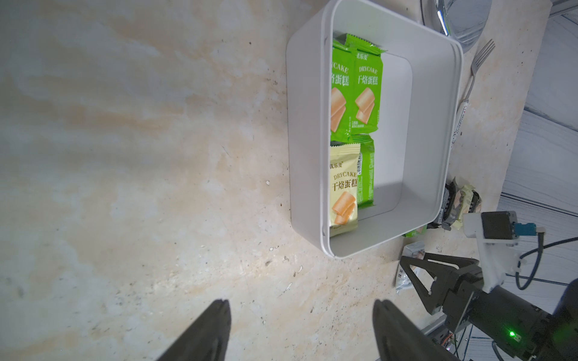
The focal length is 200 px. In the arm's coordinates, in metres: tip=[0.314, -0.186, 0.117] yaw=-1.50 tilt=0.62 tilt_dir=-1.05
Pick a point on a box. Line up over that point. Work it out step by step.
Box: pixel (393, 124)
Where the gripper would land: (232, 227)
Offset right in the image ≈ 0.206 m
Offset up in the image ≈ 0.088 m
Image right, in the arm's axes = (cos(yaw), sin(yaw)) = (cos(-1.50), sin(-1.50)) = (0.071, -0.997)
Image up, in the arm's axes = (-sin(yaw), cos(yaw)) = (0.997, 0.071)
Move = offset right × image right + offset up × image up = 0.206 × (0.071, -0.997) + 0.088 × (0.997, 0.071) = (0.102, -0.199) m
Target = tip + move = (0.314, -0.186) + (0.102, -0.199) = (0.416, -0.385) m
Length of the move = √(0.102² + (-0.199)²) = 0.224 m
Lined up before moving (within 0.02 m)? 0.224 ≥ 0.02, so no
